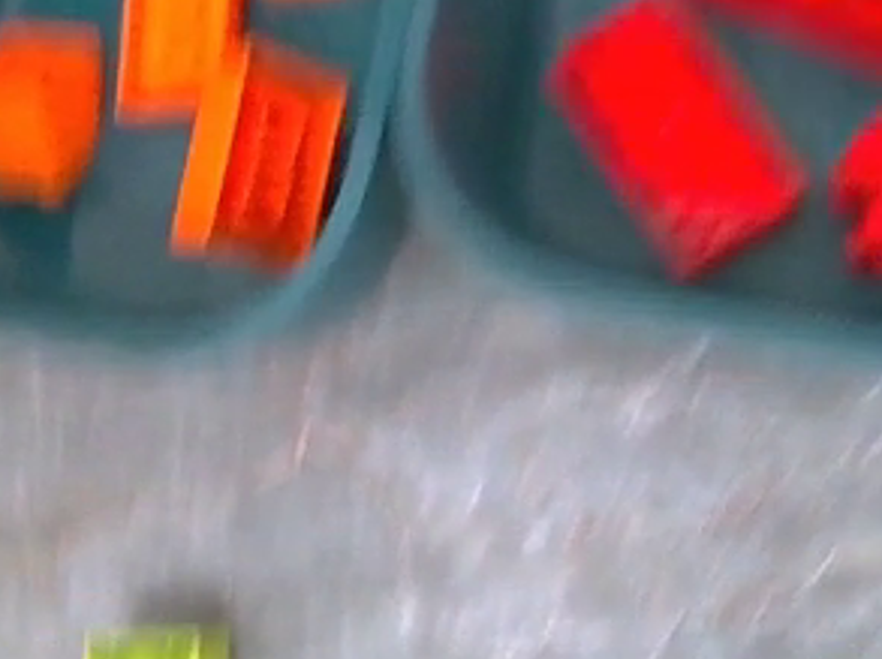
To drop the red lego @ (666, 115) out of the shot soonest, which way should the camera pan, right or left? -> left
Which direction of camera yaw, left or right, would bring the red lego @ (666, 115) closer to the middle of the image? -> right
